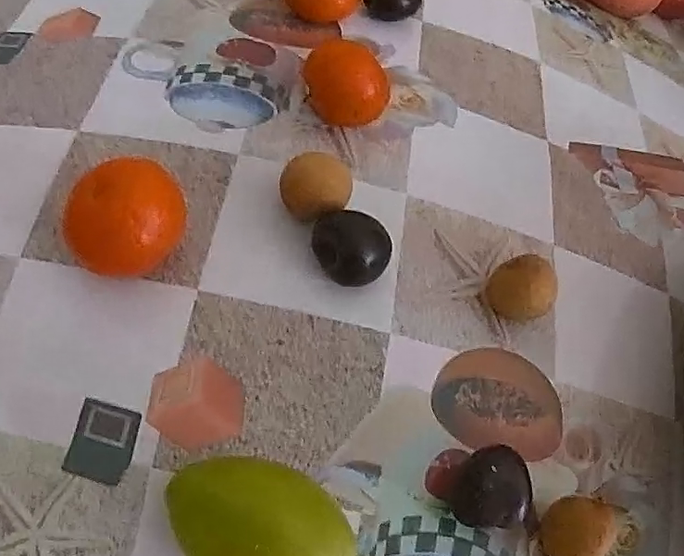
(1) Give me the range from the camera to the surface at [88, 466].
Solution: 153 mm.
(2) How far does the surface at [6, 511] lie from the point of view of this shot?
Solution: 141 mm.
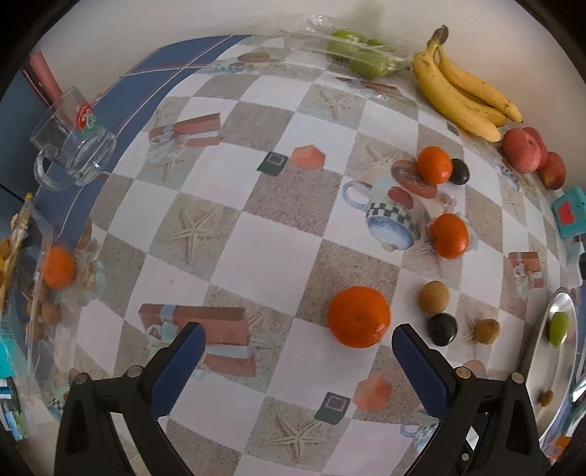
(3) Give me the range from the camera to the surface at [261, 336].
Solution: 150 mm.
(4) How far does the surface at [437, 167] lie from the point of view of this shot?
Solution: 161 mm.
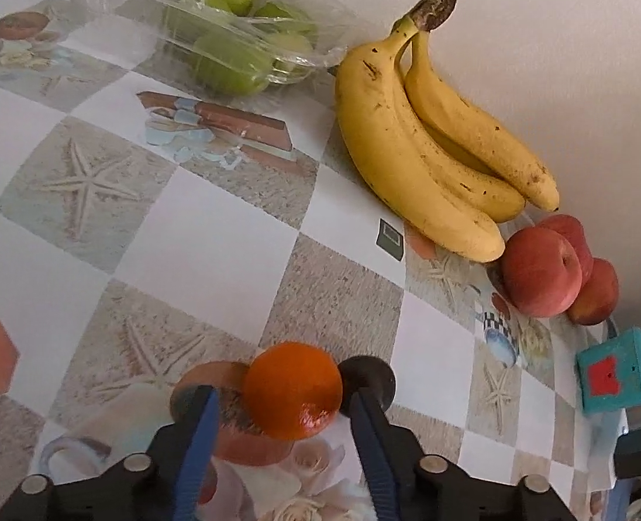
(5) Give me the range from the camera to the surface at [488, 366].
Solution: 215 mm.
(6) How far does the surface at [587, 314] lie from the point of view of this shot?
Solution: 317 mm.
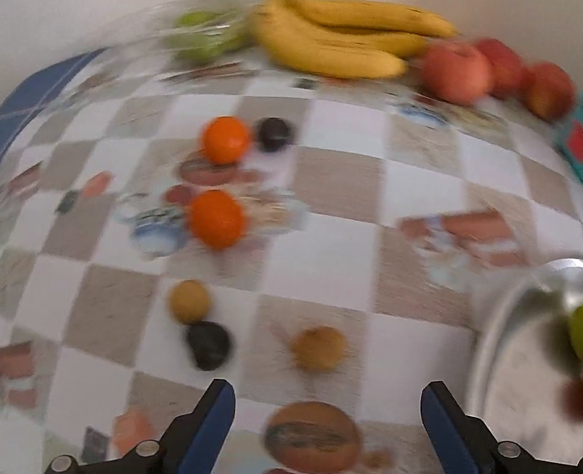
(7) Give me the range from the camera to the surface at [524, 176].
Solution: 236 mm.
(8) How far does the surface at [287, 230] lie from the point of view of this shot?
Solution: 210 mm.
